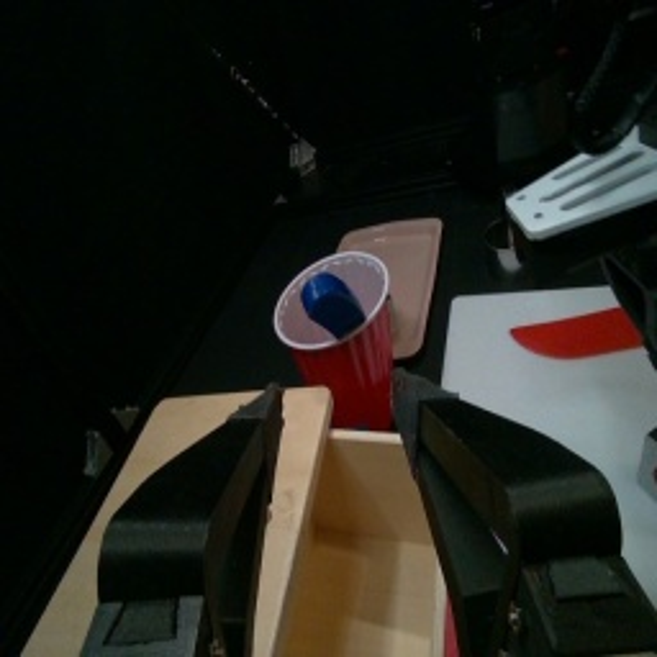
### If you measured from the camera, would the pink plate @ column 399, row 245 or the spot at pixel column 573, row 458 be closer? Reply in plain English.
Comparing how far the pink plate @ column 399, row 245 and the spot at pixel column 573, row 458 are from the camera, the nearer is the spot at pixel column 573, row 458.

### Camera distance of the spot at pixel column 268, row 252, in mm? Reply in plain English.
The z-distance from the camera to the spot at pixel column 268, row 252 is 652 mm.

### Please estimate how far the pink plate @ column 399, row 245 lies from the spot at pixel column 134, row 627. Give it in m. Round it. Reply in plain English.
The straight-line distance between the pink plate @ column 399, row 245 and the spot at pixel column 134, row 627 is 0.49 m.

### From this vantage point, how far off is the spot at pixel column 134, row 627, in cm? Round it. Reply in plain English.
The z-distance from the camera to the spot at pixel column 134, row 627 is 7 cm.

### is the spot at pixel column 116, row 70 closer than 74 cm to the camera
yes

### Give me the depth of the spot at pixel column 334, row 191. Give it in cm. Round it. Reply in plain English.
The distance between the lens and the spot at pixel column 334, row 191 is 69 cm.

